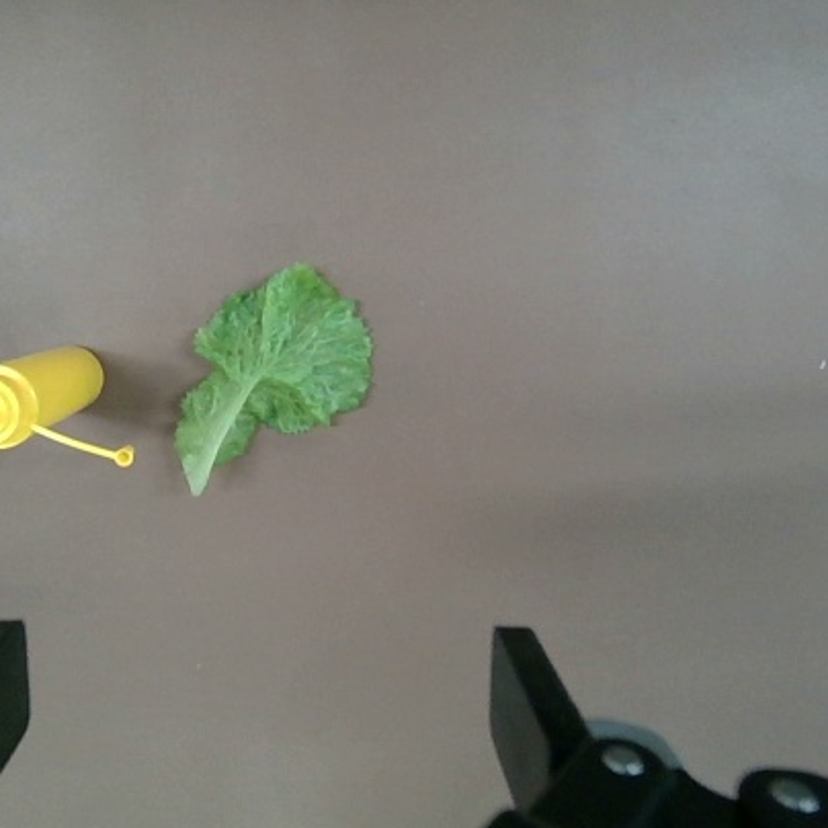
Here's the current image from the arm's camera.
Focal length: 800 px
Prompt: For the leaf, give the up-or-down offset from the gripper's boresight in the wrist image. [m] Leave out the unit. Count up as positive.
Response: +0.020

